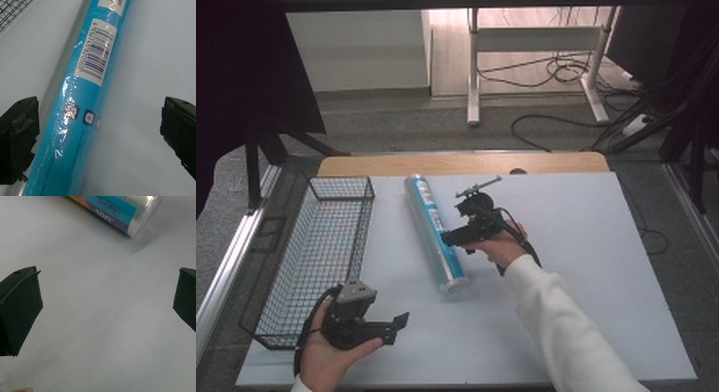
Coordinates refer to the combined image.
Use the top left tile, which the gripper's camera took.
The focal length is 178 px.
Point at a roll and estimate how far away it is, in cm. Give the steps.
Position in the image: (84, 81)
Edge pixels: (58, 92), (99, 106)
Apparent span = √((99 − 58)² + (106 − 92)²) = 43 px
Real span ≈ 3.6 cm
Distance from the camera = focal length × real span ÷ apparent span = 178 × 3.6 ÷ 43 = 14.9 cm
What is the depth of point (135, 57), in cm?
20.6
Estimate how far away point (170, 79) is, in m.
0.191
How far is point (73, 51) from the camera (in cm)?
15.2
